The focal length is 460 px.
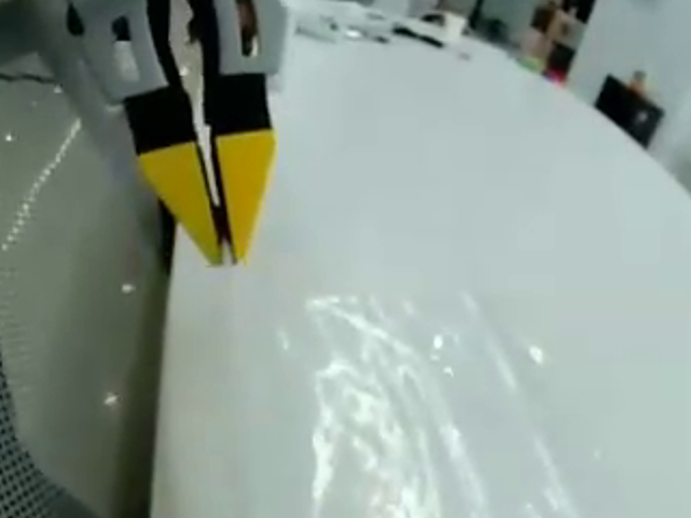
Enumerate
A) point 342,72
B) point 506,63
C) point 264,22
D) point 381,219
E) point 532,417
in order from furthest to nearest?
1. point 506,63
2. point 342,72
3. point 381,219
4. point 532,417
5. point 264,22

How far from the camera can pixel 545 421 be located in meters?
0.220

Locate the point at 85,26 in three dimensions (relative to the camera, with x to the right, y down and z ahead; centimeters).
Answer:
(-7.8, -8.2, 11.9)

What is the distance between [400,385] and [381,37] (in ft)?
2.650

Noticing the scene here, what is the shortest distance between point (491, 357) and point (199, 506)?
6.78 inches

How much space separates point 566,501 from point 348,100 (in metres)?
0.424

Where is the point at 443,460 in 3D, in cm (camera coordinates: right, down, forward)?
(4.7, 8.6, 18.5)

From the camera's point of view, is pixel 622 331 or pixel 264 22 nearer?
pixel 264 22

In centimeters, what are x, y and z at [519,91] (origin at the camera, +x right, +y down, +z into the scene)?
(36.3, -35.1, 84.4)

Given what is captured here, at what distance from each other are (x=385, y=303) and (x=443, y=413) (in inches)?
2.74

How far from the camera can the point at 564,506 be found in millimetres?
184

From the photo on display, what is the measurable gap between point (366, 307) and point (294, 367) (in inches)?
2.32

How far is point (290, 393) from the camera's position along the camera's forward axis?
18.8cm

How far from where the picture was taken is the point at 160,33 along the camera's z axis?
13.5cm

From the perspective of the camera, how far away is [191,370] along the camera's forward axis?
183mm

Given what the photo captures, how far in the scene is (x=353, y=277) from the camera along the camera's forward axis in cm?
25.7

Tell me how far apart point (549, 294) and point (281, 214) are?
19.6 centimetres

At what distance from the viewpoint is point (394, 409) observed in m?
0.198

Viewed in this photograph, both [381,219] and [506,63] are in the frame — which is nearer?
[381,219]

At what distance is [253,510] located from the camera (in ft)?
0.475

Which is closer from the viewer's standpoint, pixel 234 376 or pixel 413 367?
pixel 234 376

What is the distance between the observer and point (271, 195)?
0.979 ft

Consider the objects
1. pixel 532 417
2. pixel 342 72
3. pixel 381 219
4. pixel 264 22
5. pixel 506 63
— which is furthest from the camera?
pixel 506 63
